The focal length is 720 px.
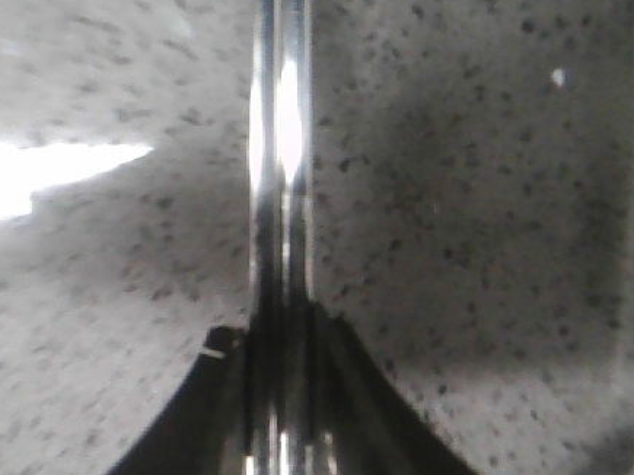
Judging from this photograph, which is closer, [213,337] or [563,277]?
[213,337]

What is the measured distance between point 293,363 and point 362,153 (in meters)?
0.039

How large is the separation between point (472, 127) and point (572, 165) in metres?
0.020

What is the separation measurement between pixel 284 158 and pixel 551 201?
51 millimetres

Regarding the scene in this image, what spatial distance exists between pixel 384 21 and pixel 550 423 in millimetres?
88

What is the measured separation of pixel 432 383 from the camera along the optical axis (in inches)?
5.87

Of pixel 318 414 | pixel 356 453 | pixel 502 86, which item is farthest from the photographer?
pixel 502 86

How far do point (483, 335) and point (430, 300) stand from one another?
0.013m

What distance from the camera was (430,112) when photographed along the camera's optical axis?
5.10 inches

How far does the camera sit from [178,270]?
0.137 metres

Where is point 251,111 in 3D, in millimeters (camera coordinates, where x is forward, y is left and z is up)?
(127, 12, 23)

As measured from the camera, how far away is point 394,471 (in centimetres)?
7.6

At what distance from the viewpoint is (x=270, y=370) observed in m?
0.127

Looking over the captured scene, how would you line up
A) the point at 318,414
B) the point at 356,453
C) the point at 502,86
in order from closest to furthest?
the point at 356,453 < the point at 318,414 < the point at 502,86

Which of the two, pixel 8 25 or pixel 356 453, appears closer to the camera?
pixel 356 453

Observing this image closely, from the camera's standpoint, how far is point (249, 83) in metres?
0.126

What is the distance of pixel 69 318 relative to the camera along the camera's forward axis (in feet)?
0.456

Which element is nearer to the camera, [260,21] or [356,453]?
[356,453]

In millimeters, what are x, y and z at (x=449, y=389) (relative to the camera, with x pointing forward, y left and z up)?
(150, -26, -30)

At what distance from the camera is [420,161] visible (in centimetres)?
13.3

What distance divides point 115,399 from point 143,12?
7.7 centimetres

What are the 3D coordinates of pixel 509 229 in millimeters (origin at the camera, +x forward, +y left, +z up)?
(138, -36, 2)

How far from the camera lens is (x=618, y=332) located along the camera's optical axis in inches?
5.80
